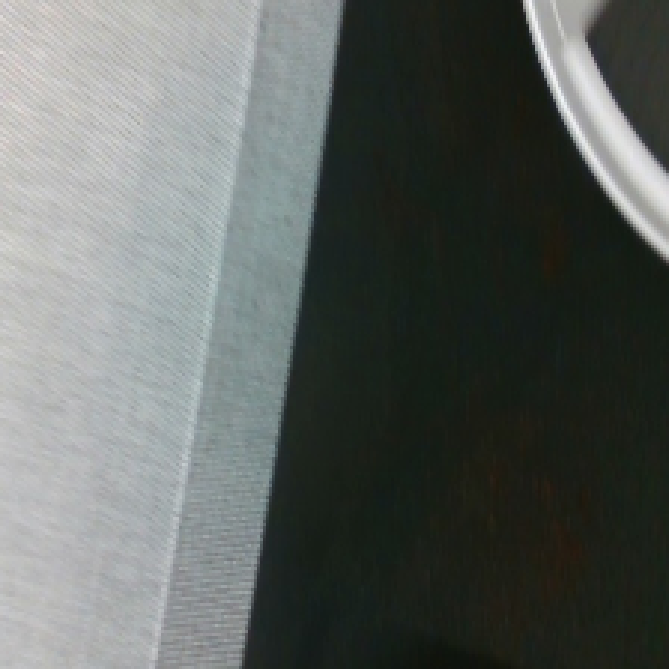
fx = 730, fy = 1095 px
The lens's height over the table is 0.374 m.
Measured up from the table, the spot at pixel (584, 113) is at 0.019 m.
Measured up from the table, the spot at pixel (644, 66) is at 0.019 m.
